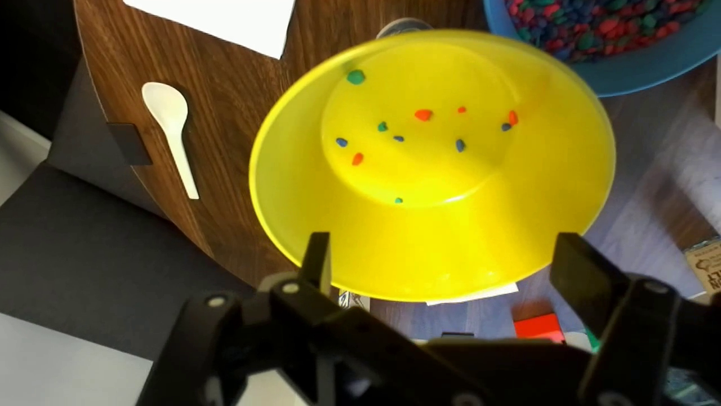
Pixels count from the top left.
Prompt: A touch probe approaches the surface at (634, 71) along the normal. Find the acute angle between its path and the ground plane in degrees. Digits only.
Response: 25

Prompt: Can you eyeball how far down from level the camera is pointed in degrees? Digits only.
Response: 45

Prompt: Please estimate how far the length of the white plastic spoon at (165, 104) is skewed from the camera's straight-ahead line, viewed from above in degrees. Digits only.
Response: 4

